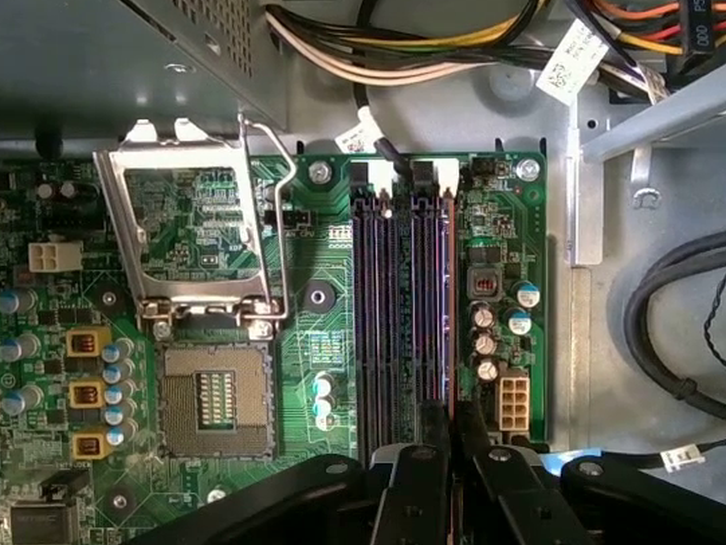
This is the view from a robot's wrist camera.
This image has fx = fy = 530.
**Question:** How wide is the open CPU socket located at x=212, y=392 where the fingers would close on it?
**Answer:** My estimate is 3.9 centimeters.

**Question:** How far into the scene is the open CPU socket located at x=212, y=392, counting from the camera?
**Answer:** Roughly 18.8 centimeters from the viewpoint.

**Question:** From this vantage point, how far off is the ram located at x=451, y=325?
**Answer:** The camera is 17.1 centimeters from the ram located at x=451, y=325.

